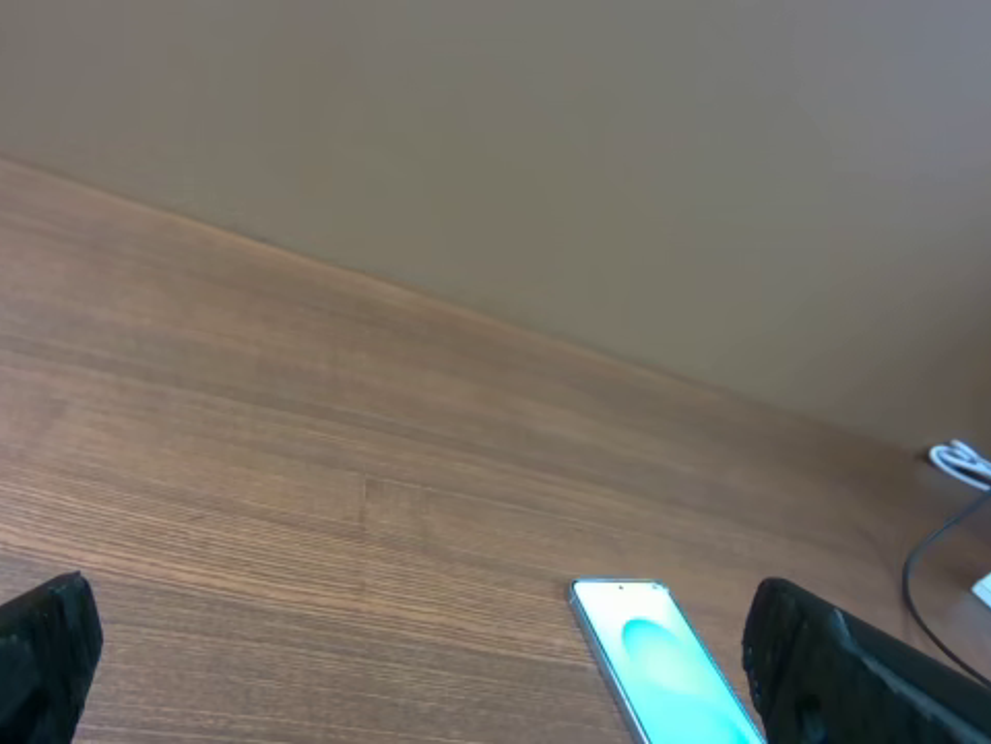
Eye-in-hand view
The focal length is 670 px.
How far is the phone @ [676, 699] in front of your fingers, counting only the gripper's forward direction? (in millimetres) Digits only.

152

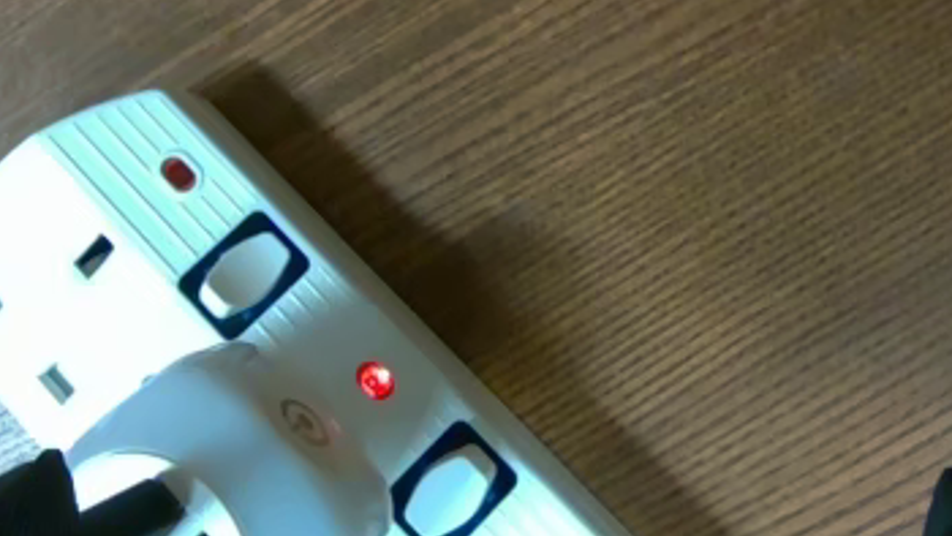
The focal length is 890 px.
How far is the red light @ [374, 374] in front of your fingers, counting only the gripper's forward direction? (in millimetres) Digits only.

57

